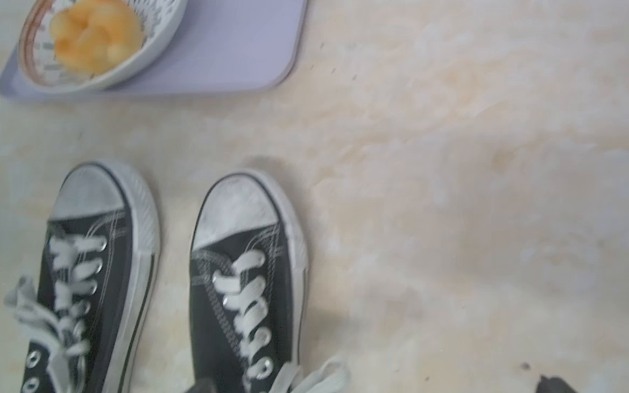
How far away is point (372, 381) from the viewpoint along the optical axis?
23.9cm

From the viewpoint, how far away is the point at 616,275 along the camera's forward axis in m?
0.198

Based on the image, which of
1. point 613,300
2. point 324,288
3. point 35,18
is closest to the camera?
point 613,300

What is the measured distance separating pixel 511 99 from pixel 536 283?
13.0cm

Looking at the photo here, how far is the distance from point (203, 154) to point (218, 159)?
18mm

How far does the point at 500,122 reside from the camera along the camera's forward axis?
253mm

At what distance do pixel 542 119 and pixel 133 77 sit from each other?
0.393 metres

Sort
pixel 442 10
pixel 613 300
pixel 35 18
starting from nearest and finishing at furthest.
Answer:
pixel 613 300
pixel 442 10
pixel 35 18

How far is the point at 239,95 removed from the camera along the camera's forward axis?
35.7cm

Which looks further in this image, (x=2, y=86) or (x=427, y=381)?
(x=2, y=86)

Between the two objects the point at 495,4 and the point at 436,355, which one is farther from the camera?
the point at 495,4

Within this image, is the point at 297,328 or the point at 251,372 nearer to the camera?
the point at 251,372

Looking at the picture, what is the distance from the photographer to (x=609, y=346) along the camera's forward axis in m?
0.191

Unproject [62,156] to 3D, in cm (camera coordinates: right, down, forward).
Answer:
(-24.7, -4.0, 41.6)

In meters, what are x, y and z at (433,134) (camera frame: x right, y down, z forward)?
(0.094, -0.045, 0.271)

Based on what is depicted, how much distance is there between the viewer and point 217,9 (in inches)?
15.64

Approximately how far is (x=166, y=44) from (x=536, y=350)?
0.402 m

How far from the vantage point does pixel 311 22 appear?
0.351 m

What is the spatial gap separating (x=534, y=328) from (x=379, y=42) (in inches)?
9.69

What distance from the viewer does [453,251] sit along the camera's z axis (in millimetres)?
241

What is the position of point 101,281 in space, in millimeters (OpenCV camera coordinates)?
(-152, 57, 306)

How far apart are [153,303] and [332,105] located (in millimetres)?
207

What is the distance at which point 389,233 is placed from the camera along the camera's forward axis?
26.3 centimetres
